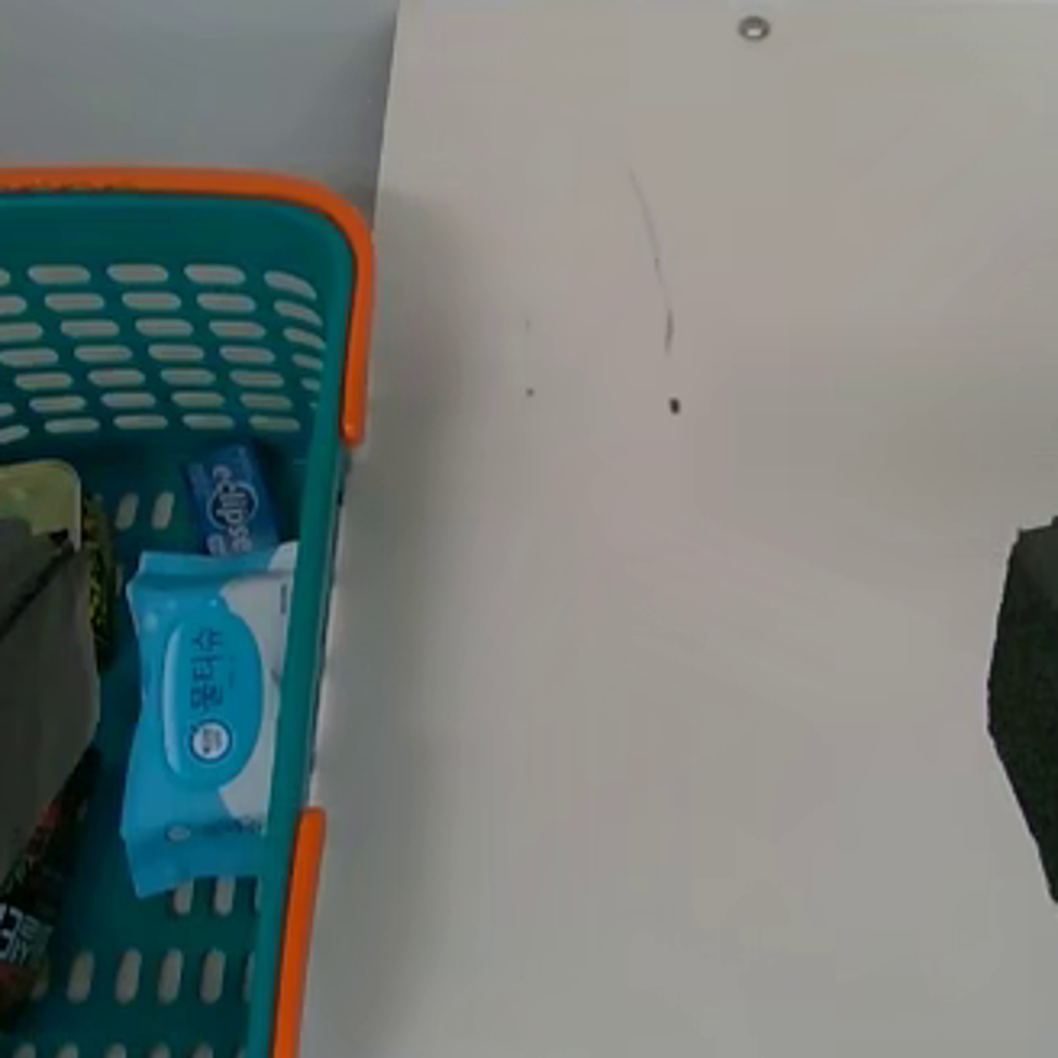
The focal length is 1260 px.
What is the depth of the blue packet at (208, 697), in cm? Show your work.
Physical span ~ 13.9 cm
Opposite edges: (206, 876), (211, 557)
Span in the image = sqrt((211 - 206)**2 + (876 - 557)**2) = 319 px
Distance from the camera = focal length * physical span / span in the image = 1260 * 13.9 / 319 = 54.9 cm
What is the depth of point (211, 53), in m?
0.62
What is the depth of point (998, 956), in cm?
41.0
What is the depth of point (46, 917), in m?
0.53
